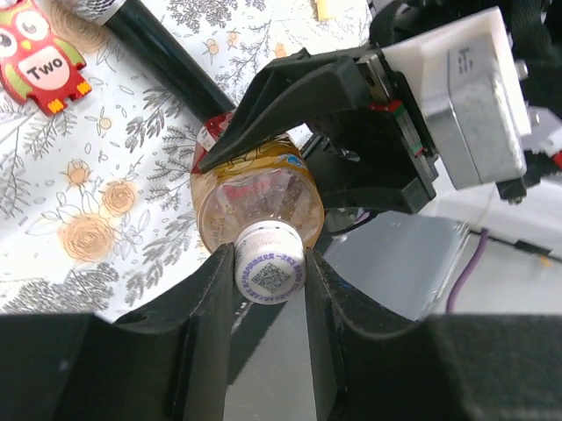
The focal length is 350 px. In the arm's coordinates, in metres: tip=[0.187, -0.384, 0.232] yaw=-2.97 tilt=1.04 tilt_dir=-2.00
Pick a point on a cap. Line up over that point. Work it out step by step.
Cap: at (270, 274)
Where the gripper would land: (270, 255)
Error right in the picture ≈ -0.008 m
Error up in the picture ≈ -0.006 m
Picture right, in the arm's axes = (cos(yaw), sin(yaw)) = (cos(-2.97), sin(-2.97)) = (-0.985, -0.171)
Picture up, in the arm's axes = (-sin(yaw), cos(yaw)) = (0.171, -0.985)
Move = error right × picture right + error up × picture up = -0.008 × (-0.985, -0.171) + (-0.006) × (0.171, -0.985) = (0.007, 0.007) m
Goal = tip + move = (0.187, -0.384) + (0.007, 0.007) = (0.194, -0.377) m
Length of the move = √(0.007² + 0.007²) = 0.010 m
Lined up before moving (within 0.02 m)? 0.010 < 0.02, so yes
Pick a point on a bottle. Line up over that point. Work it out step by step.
Bottle: at (258, 202)
Where the gripper would land: (270, 255)
Error right in the picture ≈ 0.010 m, ignoring height (the point only appears left of the landing spot because of the viewpoint)
Error up in the picture ≈ 0.022 m
Picture right, in the arm's axes = (cos(yaw), sin(yaw)) = (cos(-2.97), sin(-2.97)) = (-0.985, -0.171)
Picture up, in the arm's axes = (-sin(yaw), cos(yaw)) = (0.171, -0.985)
Move = error right × picture right + error up × picture up = 0.010 × (-0.985, -0.171) + 0.022 × (0.171, -0.985) = (-0.006, -0.023) m
Goal = tip + move = (0.187, -0.384) + (-0.006, -0.023) = (0.181, -0.407) m
Length of the move = √((-0.006)² + (-0.023)²) = 0.024 m
Lined up before moving (within 0.02 m)? 0.024 ≥ 0.02, so no
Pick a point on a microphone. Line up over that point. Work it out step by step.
Microphone: at (135, 26)
Where the gripper would land: (270, 255)
Error right in the picture ≈ 0.010 m, ignoring height (the point only appears left of the landing spot because of the viewpoint)
Error up in the picture ≈ 0.149 m
Picture right, in the arm's axes = (cos(yaw), sin(yaw)) = (cos(-2.97), sin(-2.97)) = (-0.985, -0.171)
Picture up, in the arm's axes = (-sin(yaw), cos(yaw)) = (0.171, -0.985)
Move = error right × picture right + error up × picture up = 0.010 × (-0.985, -0.171) + 0.149 × (0.171, -0.985) = (0.016, -0.148) m
Goal = tip + move = (0.187, -0.384) + (0.016, -0.148) = (0.203, -0.532) m
Length of the move = √(0.016² + (-0.148)²) = 0.149 m
Lined up before moving (within 0.02 m)? 0.149 ≥ 0.02, so no
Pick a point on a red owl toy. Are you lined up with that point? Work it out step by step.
Red owl toy: at (39, 63)
Where the gripper would land: (270, 255)
Error right in the picture ≈ -0.049 m
Error up in the picture ≈ 0.113 m
Picture right, in the arm's axes = (cos(yaw), sin(yaw)) = (cos(-2.97), sin(-2.97)) = (-0.985, -0.171)
Picture up, in the arm's axes = (-sin(yaw), cos(yaw)) = (0.171, -0.985)
Move = error right × picture right + error up × picture up = -0.049 × (-0.985, -0.171) + 0.113 × (0.171, -0.985) = (0.068, -0.103) m
Goal = tip + move = (0.187, -0.384) + (0.068, -0.103) = (0.255, -0.487) m
Length of the move = √(0.068² + (-0.103)²) = 0.123 m
Lined up (within 0.02 m)? 0.123 ≥ 0.02, so no
